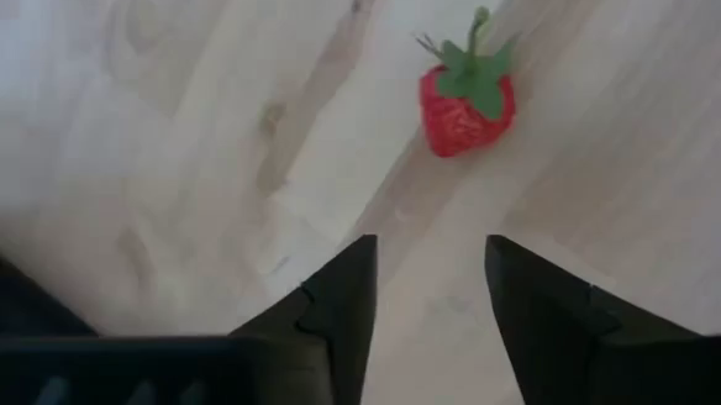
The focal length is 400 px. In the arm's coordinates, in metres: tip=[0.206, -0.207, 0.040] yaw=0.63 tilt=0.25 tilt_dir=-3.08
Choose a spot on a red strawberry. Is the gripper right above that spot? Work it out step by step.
Red strawberry: at (464, 109)
Going straight down, the gripper lands at: (451, 206)
Offset right in the picture ~ 0.005 m
Offset up in the picture ~ 0.039 m
Picture right, in the arm's axes = (cos(yaw), sin(yaw)) = (cos(0.63), sin(0.63)) = (0.808, 0.589)
Picture up, in the arm's axes = (-sin(yaw), cos(yaw)) = (-0.589, 0.808)
Move = offset right * picture right + offset up * picture up = 0.005 * (0.808, 0.589) + 0.039 * (-0.589, 0.808) = (-0.019, 0.034) m
Goal = tip + move = (0.206, -0.207) + (-0.019, 0.034) = (0.187, -0.173) m
Distance to move = sqrt((-0.019)**2 + 0.034**2) = 0.039 m
Lined up (within 0.02 m)? 0.039 >= 0.02, so no
